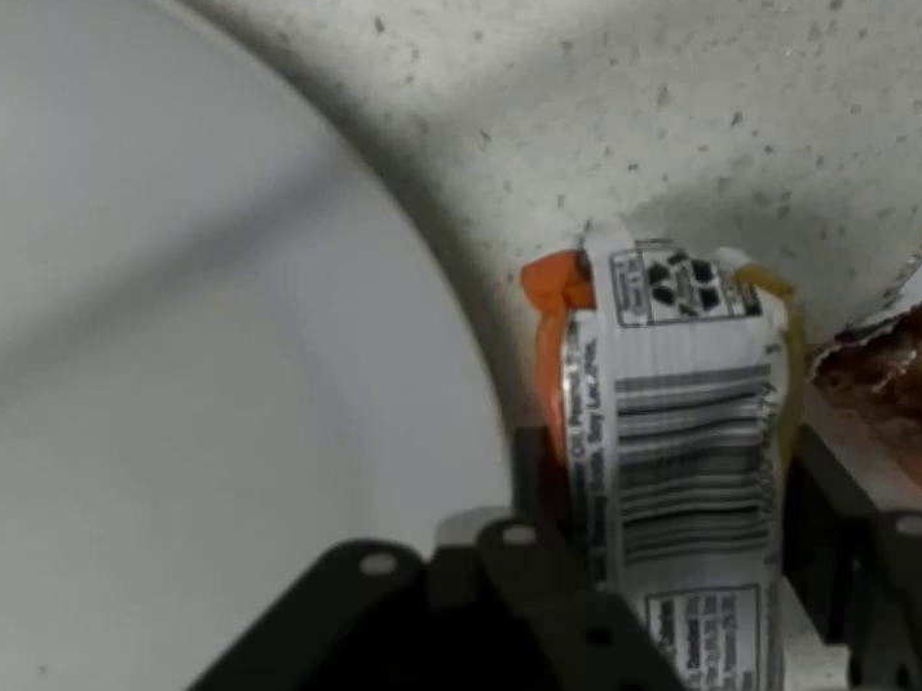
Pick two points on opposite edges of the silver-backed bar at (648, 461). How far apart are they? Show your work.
Actual size ≈ 3.5 cm
Edge pixels: (565, 456), (784, 470)
Apparent size = √((784 - 565)² + (470 - 456)²) = 219 px
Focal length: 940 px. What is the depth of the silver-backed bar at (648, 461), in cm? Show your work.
Depth = focal length × actual size / apparent size = 940 × 3.5 / 219 = 15.0 cm
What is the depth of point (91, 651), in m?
0.228
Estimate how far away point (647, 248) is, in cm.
15.3
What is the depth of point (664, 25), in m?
0.186
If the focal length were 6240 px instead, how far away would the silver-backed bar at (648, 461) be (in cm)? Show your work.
Depth = focal length × actual size / apparent size = 6240 × 3.5 / 219 = 99.7 cm
